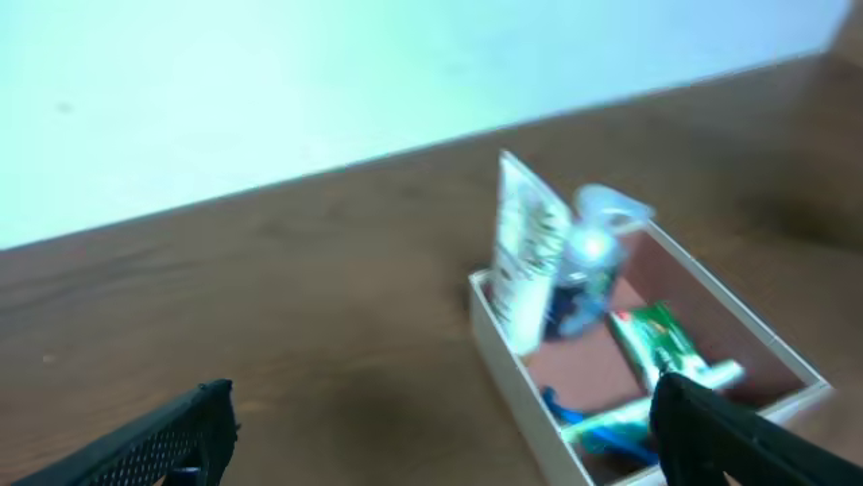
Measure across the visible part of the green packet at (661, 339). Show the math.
True size ≈ 5.8 cm
Endpoints: (630, 358), (682, 328)
Apparent size = √((682 - 630)² + (358 - 328)²) = 60 px
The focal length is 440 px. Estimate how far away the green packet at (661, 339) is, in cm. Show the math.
Distance = focal length × true size / apparent size = 440 × 5.8 / 60 = 42.5 cm
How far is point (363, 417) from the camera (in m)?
0.398
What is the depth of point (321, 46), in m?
0.541
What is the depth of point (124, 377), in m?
0.441
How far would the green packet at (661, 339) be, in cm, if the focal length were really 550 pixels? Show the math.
Distance = focal length × true size / apparent size = 550 × 5.8 / 60 = 53.2 cm
